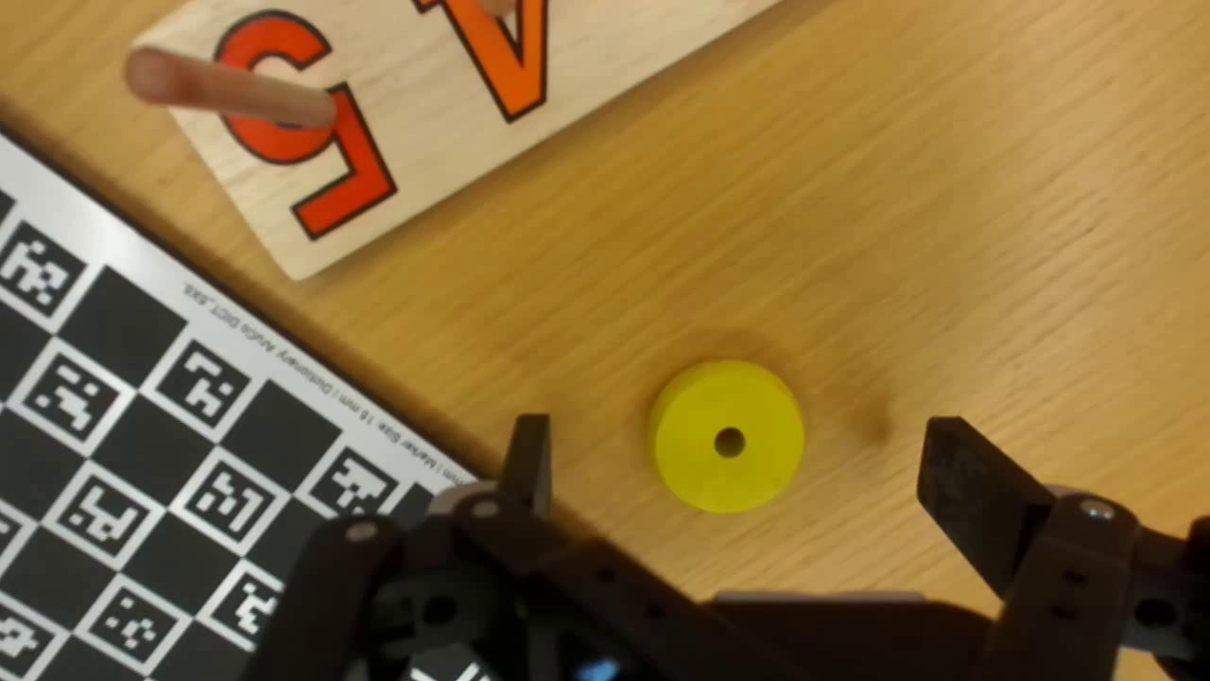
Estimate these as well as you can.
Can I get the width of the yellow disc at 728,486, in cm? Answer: I'd say 3.6 centimeters.
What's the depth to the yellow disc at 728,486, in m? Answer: Maybe 0.164 meters.
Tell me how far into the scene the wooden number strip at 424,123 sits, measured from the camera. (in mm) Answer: Its depth is about 136 millimeters.
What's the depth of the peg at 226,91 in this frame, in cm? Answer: 9.6 centimeters.
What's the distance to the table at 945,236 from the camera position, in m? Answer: It's roughly 0.156 meters from the lens.
